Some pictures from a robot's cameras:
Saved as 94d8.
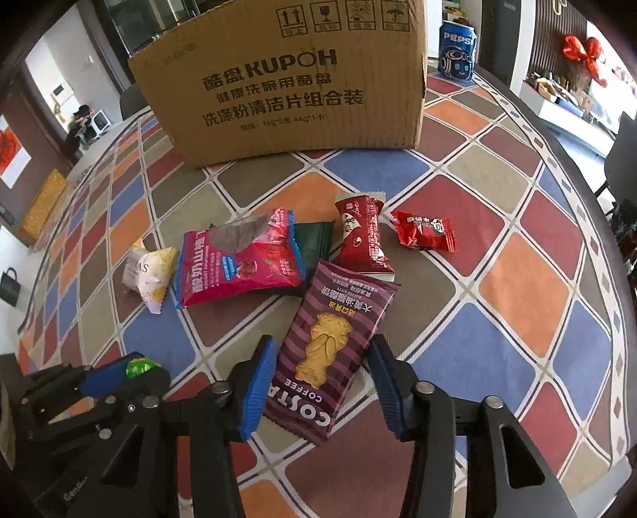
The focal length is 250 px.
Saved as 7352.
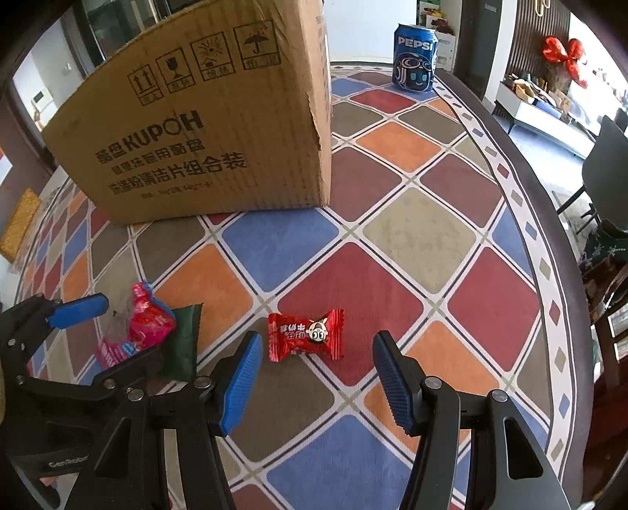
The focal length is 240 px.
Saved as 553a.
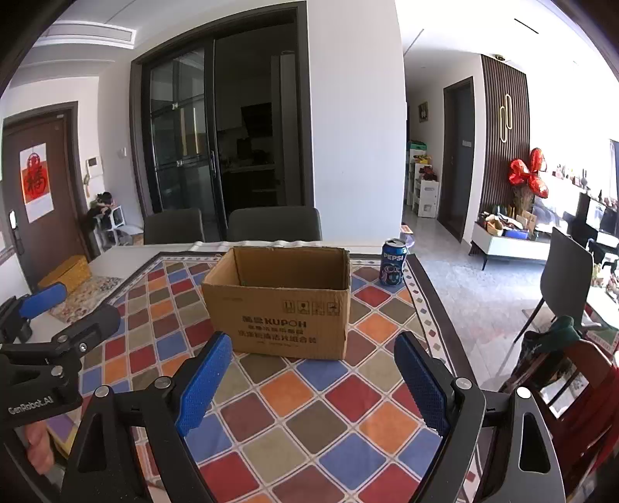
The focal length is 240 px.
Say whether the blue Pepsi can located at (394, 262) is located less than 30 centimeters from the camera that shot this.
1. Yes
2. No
2.
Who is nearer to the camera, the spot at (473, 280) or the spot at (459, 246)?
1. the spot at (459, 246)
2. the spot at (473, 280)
2.
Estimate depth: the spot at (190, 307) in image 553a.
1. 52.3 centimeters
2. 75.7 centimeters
1.
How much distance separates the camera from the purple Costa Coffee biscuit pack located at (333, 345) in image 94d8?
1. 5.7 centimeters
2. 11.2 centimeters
2.
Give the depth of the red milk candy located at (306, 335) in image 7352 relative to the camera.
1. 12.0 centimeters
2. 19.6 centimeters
1.
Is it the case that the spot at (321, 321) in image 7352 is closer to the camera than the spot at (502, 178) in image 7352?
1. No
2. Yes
2.
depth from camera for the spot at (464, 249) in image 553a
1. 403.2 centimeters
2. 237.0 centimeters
2.
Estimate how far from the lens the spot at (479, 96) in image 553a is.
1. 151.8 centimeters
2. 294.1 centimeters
1.
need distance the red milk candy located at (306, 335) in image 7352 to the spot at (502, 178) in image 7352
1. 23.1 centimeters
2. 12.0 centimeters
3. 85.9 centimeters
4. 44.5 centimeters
1.
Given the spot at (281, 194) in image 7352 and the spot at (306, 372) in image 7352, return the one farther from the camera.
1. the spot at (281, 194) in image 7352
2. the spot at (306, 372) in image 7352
1.
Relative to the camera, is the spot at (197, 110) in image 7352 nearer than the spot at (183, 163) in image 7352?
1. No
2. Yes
2.
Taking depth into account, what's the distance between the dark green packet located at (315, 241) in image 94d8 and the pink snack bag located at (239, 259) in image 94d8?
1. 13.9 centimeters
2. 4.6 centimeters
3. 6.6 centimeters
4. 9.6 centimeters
2.
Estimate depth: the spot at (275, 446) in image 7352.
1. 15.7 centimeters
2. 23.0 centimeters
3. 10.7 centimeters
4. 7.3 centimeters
3.
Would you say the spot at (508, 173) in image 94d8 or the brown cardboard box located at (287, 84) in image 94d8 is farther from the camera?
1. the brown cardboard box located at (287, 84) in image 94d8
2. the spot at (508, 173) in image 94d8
2.
